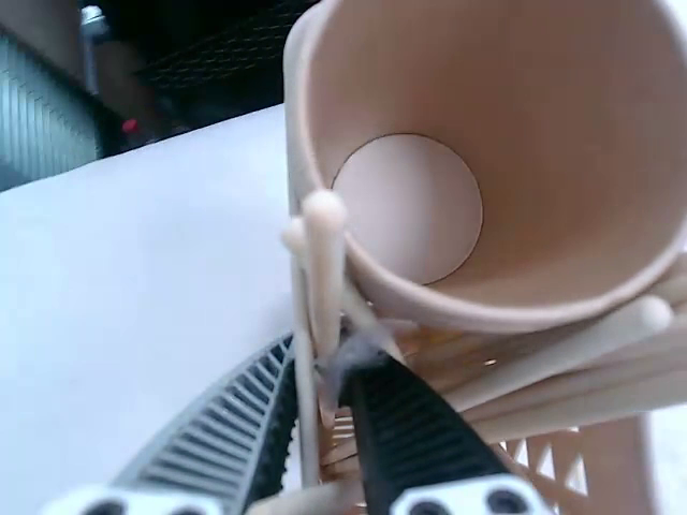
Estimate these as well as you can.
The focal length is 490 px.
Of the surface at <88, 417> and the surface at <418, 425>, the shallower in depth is the surface at <418, 425>.
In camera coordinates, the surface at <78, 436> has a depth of 33.8 cm.
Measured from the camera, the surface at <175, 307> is 35.3 cm away.
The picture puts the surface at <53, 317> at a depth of 36.2 cm.
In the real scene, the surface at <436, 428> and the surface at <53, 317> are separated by 34.0 cm, point to point.
